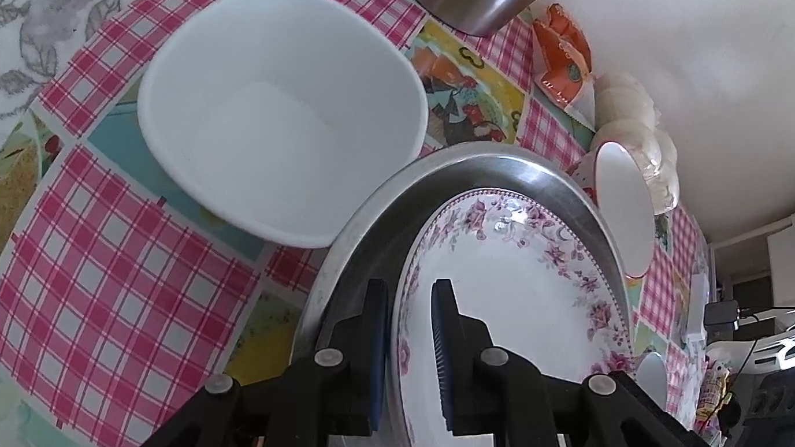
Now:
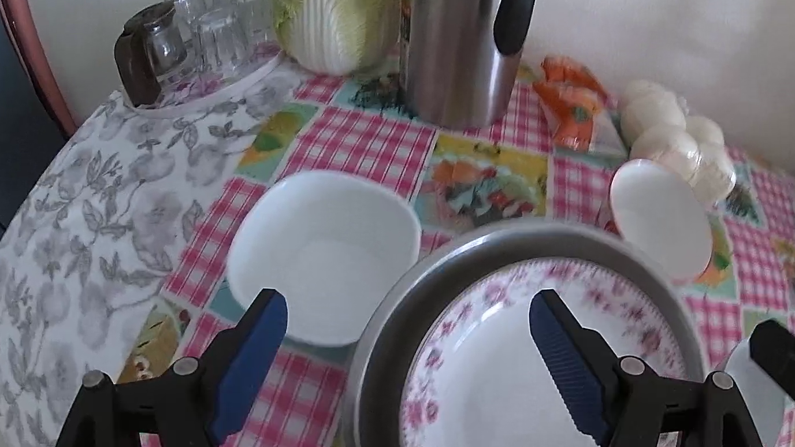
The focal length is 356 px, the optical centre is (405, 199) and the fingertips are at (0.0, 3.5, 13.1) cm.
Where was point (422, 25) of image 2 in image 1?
out of view
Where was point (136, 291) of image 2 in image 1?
[2, 100]
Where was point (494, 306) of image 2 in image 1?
[471, 231]
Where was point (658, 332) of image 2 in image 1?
[608, 308]
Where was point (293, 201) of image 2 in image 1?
[277, 14]
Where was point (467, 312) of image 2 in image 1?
[451, 225]
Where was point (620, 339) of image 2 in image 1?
[569, 309]
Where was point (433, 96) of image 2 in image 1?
out of view
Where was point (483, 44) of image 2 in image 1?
out of view
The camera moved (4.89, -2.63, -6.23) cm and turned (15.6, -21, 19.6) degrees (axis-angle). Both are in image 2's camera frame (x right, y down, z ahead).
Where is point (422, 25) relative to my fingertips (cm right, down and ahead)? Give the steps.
In image 1: out of view, so can't triangulate
Depth ≈ 29.0 cm
Right of the camera ≈ 1.5 cm
Down from the camera ≈ -15.5 cm
From the fingertips = (right, down, depth) - fingertips = (1.5, -15.5, 29.0) - (0.0, 3.5, 13.1) = (1.5, -19.0, 15.9) cm
Between the fingers? no
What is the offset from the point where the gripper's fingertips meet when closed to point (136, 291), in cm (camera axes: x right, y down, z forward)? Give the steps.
In image 1: (2, 100)
Lens distortion: too large to triangulate
Depth ≈ 22.9 cm
Right of the camera ≈ -22.7 cm
Down from the camera ≈ 7.8 cm
From the fingertips = (right, down, depth) - fingertips = (-22.7, 7.8, 22.9) - (0.0, 3.5, 13.1) = (-22.7, 4.3, 9.8) cm
Between the fingers? no
